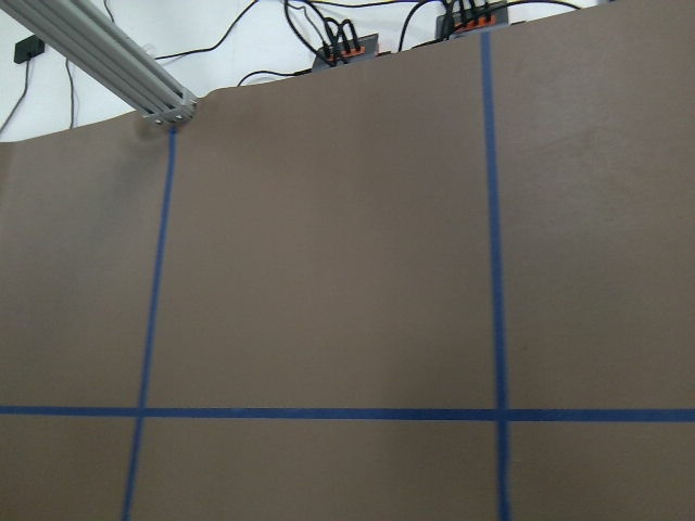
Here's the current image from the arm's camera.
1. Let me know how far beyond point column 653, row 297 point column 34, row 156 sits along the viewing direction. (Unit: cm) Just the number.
32.1
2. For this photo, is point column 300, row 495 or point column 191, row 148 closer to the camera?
point column 300, row 495
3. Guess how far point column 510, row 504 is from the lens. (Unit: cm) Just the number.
42.3
